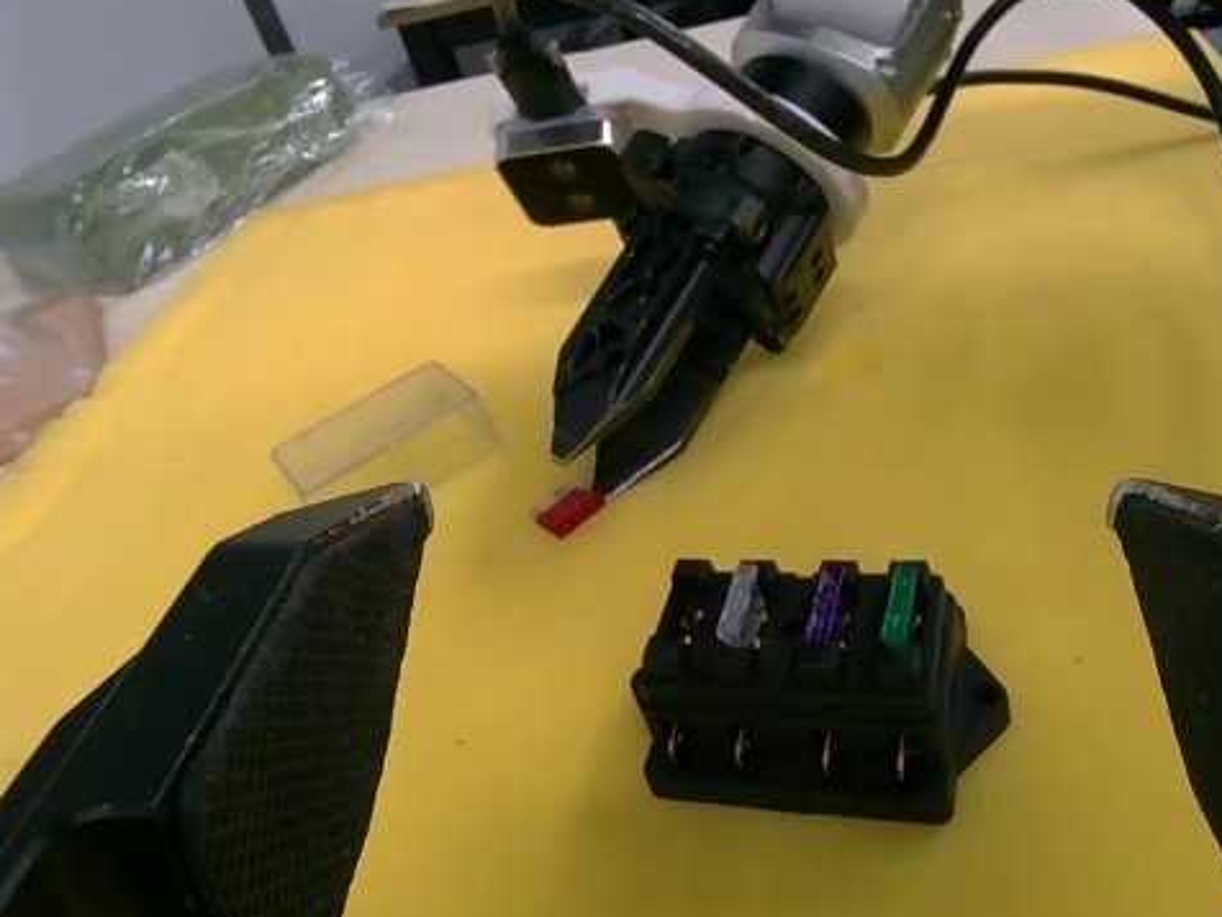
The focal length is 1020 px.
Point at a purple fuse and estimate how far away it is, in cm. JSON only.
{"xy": [827, 615], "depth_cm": 20.1}
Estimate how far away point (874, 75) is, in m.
0.307
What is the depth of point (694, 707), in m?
0.208
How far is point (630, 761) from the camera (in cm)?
22.8
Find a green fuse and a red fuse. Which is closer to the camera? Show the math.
Green fuse: pixel (902, 576), depth ≈ 20.3 cm
Red fuse: pixel (578, 504), depth ≈ 29.9 cm
Depths: 20.3 < 29.9
Closer to the camera: green fuse
